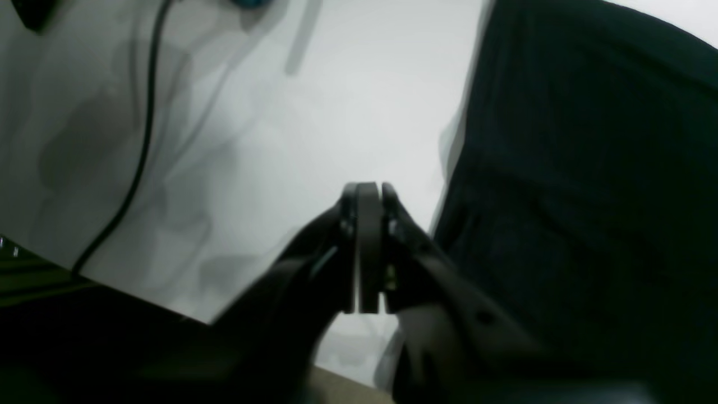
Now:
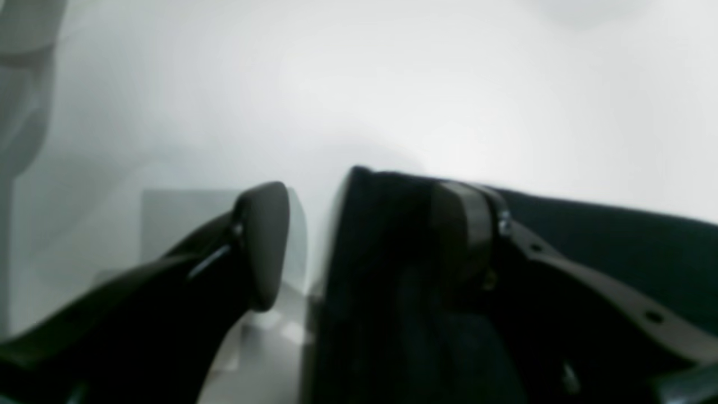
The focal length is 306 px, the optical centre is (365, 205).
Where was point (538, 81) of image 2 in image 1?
out of view
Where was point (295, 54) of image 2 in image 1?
out of view
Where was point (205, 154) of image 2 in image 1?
out of view
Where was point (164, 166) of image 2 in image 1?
out of view
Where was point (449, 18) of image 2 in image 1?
out of view
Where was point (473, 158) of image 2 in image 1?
out of view
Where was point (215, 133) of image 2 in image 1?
out of view
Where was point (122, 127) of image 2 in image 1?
out of view
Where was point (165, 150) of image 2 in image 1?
out of view
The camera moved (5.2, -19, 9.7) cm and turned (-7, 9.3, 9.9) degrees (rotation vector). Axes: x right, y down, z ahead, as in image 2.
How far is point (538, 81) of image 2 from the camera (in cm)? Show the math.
In image 1: out of view, so can't triangulate
Depth ≈ 11.5 cm
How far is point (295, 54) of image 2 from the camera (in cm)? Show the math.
In image 1: out of view, so can't triangulate
Depth ≈ 11.5 cm
